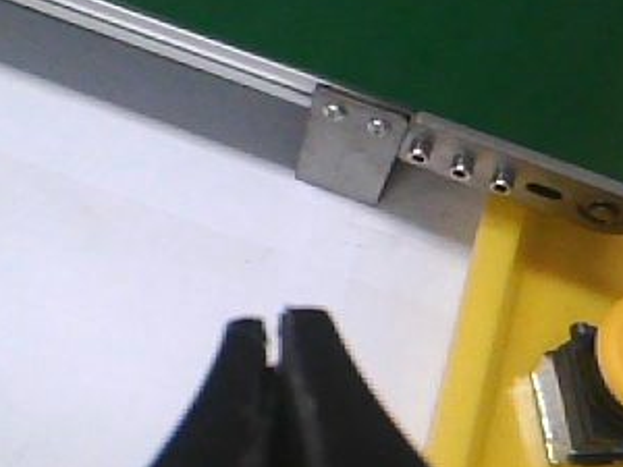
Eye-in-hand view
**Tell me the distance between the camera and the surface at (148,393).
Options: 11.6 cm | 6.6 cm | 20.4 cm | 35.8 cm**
35.8 cm

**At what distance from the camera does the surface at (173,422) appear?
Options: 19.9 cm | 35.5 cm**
35.5 cm

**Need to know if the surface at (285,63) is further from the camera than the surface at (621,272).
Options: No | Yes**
No

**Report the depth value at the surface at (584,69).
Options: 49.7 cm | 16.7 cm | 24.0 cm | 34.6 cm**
34.6 cm

